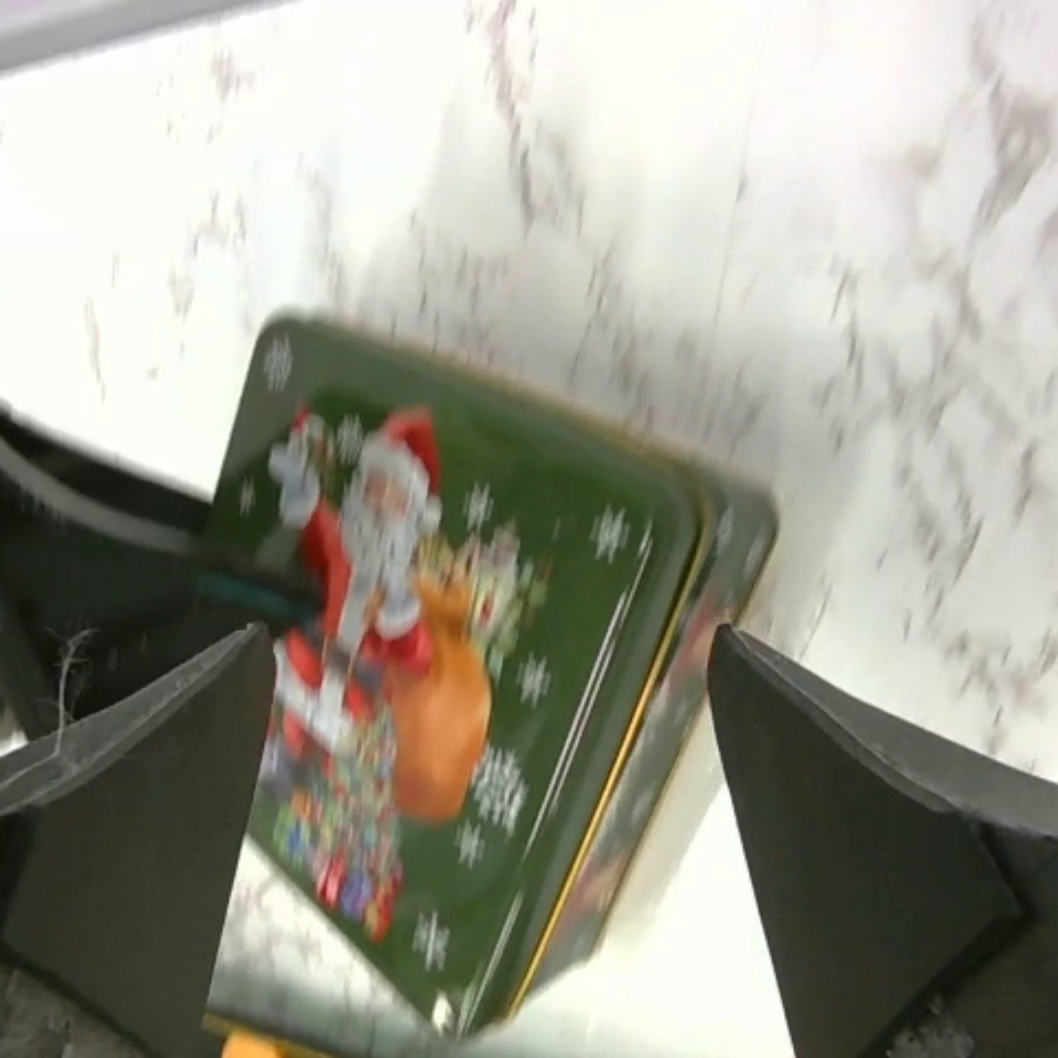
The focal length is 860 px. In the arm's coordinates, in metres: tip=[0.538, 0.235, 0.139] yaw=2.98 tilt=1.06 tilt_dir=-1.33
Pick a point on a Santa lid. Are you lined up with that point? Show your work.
Santa lid: pixel (402, 450)
Where the gripper would land if lowered straight down: (639, 635)
Offset right in the image ≈ -0.071 m
Offset up in the image ≈ 0.050 m
Image right, in the arm's axes = (cos(yaw), sin(yaw)) = (cos(2.98), sin(2.98)) = (-0.987, 0.161)
Image up, in the arm's axes = (-sin(yaw), cos(yaw)) = (-0.161, -0.987)
Move = offset right × image right + offset up × image up = -0.071 × (-0.987, 0.161) + 0.050 × (-0.161, -0.987) = (0.062, -0.061) m
Target = tip + move = (0.538, 0.235) + (0.062, -0.061) = (0.600, 0.174) m
Length of the move = √(0.062² + (-0.061)²) = 0.087 m
Lined up (within 0.02 m)? 0.087 ≥ 0.02, so no
